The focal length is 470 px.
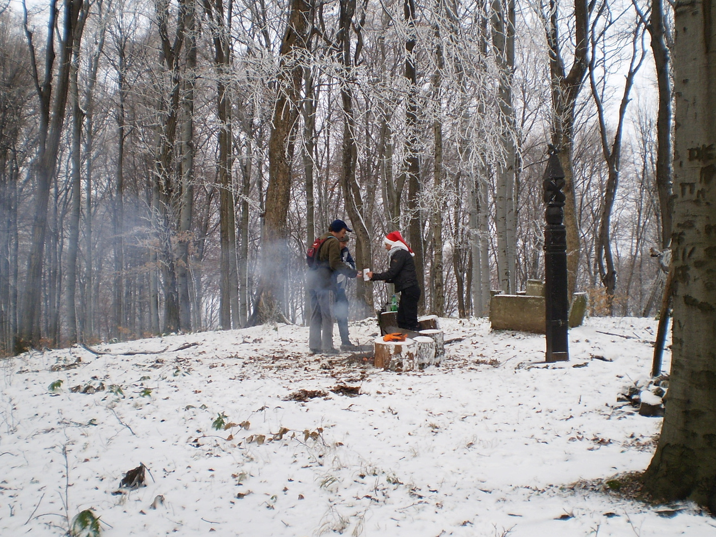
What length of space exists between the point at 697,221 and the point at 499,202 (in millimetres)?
8553

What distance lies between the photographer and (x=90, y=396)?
4977 millimetres

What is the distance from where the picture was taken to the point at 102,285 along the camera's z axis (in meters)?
27.1

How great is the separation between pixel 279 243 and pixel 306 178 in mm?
5028

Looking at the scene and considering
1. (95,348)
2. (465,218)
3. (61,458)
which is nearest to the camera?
(61,458)

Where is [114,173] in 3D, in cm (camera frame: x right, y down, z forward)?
(-1185, -461, 2359)

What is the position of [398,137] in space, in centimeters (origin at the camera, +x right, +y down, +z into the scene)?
(74, -236, 845)

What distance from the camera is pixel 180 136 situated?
43.0 feet

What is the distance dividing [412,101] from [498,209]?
12.6 feet

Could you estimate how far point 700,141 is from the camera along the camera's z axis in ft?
7.33

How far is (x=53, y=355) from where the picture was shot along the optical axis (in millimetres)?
7711

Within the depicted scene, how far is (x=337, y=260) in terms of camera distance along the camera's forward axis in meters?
7.04

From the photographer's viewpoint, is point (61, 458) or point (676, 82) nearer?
point (676, 82)

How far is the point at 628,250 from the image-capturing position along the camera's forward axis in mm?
27951

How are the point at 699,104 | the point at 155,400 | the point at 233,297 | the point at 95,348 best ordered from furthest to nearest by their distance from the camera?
the point at 233,297
the point at 95,348
the point at 155,400
the point at 699,104

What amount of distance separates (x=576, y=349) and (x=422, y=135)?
5.60 metres

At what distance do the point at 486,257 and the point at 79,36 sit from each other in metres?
11.0

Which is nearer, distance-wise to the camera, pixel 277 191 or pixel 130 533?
pixel 130 533

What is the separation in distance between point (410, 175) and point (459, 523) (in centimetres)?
996

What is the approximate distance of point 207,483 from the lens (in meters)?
3.00

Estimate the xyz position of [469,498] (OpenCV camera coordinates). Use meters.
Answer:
(0.64, 1.31, 2.65)

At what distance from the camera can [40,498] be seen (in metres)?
2.86
